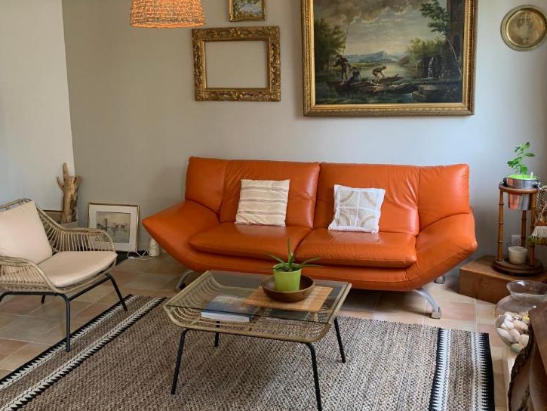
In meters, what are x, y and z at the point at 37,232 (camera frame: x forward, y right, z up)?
(3.76, -1.60, -0.18)

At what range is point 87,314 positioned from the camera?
3.77 m

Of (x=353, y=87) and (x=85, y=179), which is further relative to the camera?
(x=85, y=179)

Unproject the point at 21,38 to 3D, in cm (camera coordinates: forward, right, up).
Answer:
(506, -234, 154)

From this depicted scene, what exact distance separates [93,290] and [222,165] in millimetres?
1379

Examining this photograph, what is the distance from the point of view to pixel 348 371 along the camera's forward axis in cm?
292

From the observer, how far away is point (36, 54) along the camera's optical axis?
5042 millimetres

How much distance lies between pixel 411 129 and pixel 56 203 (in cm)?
336

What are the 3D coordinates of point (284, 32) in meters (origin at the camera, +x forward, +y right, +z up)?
(4.34, 0.09, 1.39)

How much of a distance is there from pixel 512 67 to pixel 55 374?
3542mm

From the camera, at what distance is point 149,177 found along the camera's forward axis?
497 cm

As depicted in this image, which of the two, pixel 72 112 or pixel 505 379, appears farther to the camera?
pixel 72 112

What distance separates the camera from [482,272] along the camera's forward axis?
12.3 feet

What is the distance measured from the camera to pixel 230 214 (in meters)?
4.40

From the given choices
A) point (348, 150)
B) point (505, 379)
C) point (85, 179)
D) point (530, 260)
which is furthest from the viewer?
point (85, 179)

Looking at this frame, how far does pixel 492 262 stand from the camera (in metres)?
3.93

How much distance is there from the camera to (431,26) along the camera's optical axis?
13.0ft

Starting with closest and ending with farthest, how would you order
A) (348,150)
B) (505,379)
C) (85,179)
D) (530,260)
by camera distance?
(505,379) → (530,260) → (348,150) → (85,179)

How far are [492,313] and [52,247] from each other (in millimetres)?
3052

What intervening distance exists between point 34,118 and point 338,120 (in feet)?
9.55

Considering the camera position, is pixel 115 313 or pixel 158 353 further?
pixel 115 313

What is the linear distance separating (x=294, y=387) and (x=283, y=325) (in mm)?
387

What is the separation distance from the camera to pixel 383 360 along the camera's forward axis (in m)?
3.02
